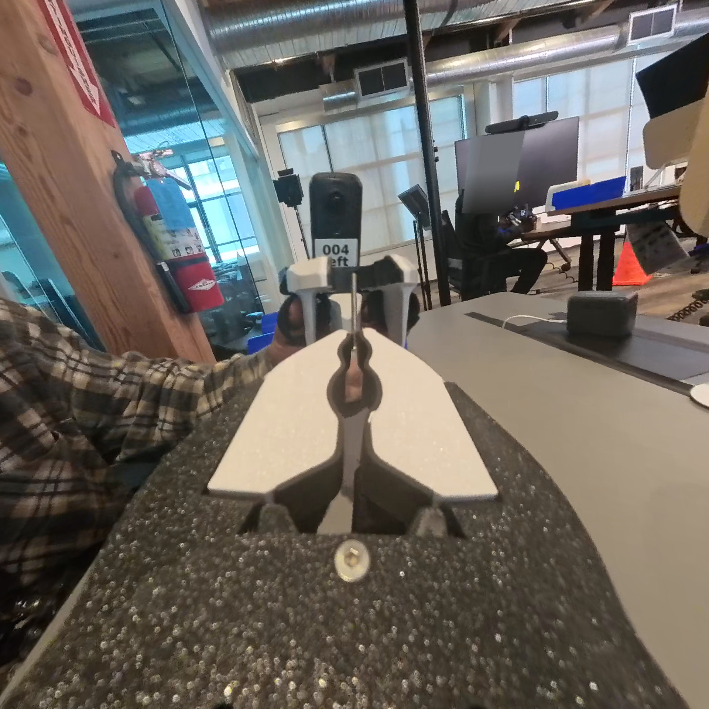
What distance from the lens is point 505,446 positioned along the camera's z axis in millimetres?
74

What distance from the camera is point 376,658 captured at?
39 millimetres

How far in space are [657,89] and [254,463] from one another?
90.52 inches

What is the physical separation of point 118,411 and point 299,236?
485.1 cm

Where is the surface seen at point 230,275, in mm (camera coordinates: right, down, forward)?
(-1679, -1069, 4032)

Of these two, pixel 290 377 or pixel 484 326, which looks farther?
pixel 484 326

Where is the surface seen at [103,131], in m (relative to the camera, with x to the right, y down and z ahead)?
(-0.559, -0.497, 0.664)

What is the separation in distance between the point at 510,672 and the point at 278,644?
31mm

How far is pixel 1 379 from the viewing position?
298 millimetres

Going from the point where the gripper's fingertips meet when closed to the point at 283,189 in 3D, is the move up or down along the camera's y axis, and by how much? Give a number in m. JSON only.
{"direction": "up", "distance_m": 1.773}

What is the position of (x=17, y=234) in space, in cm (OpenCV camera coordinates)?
(-407.4, -145.0, 360.1)

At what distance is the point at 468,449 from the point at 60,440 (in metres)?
0.44

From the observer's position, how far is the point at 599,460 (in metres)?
0.25

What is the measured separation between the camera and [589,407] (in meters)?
0.31

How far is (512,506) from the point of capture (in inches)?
2.41

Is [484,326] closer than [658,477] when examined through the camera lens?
No

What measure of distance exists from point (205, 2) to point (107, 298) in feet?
11.10

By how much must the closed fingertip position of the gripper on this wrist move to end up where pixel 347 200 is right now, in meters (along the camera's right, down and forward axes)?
(-0.006, -0.121, 0.109)

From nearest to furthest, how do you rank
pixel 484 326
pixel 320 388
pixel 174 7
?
pixel 320 388 → pixel 484 326 → pixel 174 7

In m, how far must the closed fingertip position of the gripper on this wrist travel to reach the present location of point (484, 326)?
0.53

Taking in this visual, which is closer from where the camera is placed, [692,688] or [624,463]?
[692,688]

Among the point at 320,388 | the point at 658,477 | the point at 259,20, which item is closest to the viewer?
the point at 320,388

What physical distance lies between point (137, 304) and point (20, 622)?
0.61 meters

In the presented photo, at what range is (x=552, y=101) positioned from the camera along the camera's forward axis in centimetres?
479.9

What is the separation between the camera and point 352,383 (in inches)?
9.56

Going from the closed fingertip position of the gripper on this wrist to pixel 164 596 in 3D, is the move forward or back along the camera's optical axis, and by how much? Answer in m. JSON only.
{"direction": "back", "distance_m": 0.099}

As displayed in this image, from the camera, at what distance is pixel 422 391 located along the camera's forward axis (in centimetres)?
9.1
